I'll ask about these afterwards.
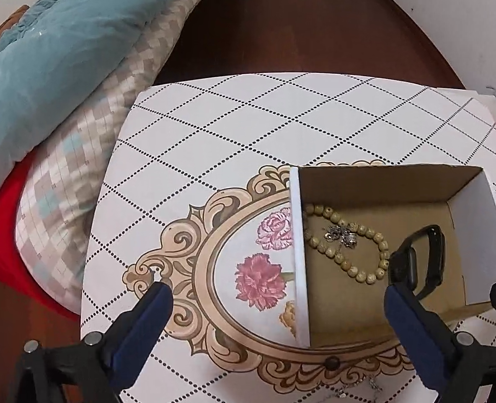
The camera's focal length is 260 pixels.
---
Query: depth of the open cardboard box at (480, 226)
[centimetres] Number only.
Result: 16.0
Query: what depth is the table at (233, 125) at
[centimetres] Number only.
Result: 28.9
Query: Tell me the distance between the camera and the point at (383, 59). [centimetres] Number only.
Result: 96.4
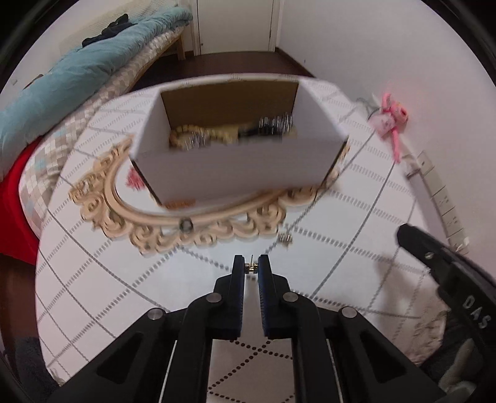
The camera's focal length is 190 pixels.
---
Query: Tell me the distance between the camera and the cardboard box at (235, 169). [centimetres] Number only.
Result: 15.6
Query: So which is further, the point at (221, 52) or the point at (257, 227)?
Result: point at (221, 52)
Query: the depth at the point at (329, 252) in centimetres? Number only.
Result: 16.8
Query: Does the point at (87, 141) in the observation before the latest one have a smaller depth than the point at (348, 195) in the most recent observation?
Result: no
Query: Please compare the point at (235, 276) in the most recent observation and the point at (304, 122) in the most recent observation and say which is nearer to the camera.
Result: point at (235, 276) in the most recent observation
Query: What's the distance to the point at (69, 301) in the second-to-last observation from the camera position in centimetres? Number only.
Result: 26.5
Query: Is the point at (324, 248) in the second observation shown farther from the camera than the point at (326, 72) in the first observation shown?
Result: no
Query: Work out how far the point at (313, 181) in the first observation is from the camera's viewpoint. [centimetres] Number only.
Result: 18.9
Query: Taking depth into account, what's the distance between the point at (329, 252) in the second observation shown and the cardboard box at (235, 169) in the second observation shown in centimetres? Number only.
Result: 11.6
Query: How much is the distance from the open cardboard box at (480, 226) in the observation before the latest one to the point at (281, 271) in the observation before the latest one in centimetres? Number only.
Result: 19.1
